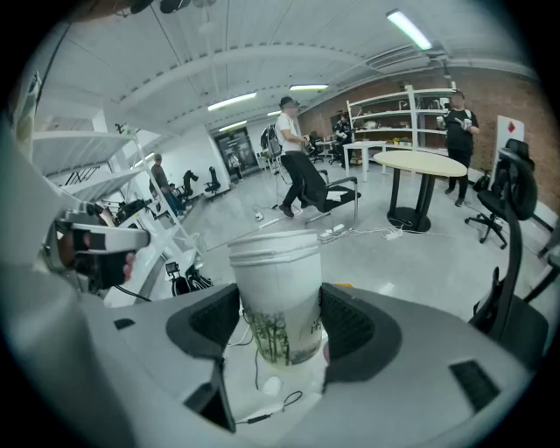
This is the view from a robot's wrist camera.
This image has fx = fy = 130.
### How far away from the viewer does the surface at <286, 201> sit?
Approx. 190.4 cm

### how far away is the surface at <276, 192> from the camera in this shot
Approx. 317.9 cm

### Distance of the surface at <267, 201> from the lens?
Approx. 283.1 cm

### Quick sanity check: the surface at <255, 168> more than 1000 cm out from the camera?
Nope

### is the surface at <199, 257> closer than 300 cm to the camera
Yep

